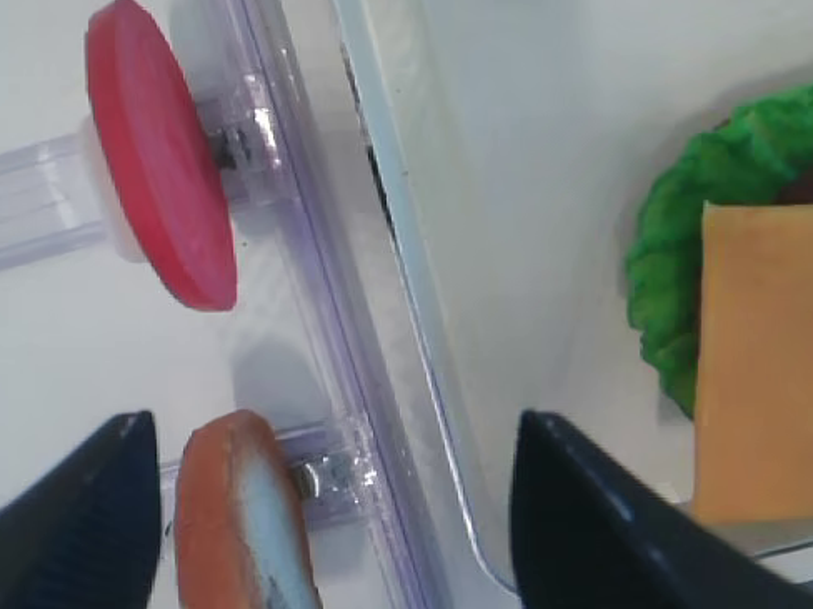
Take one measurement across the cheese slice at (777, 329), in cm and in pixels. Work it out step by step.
Actual span ≈ 8.7 cm
Edge pixels: (777, 207), (777, 518)
Span in pixels = 518 − 207 = 311 px
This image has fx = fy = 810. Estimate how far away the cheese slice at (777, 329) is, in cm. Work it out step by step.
Distance = focal length × actual span ÷ span in pixels = 810 × 8.7 ÷ 311 = 22.7 cm
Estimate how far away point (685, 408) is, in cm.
25.5
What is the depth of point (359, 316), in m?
0.266
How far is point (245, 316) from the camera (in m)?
0.267
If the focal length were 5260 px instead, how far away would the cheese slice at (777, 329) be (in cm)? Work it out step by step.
Distance = focal length × actual span ÷ span in pixels = 5260 × 8.7 ÷ 311 = 147.1 cm
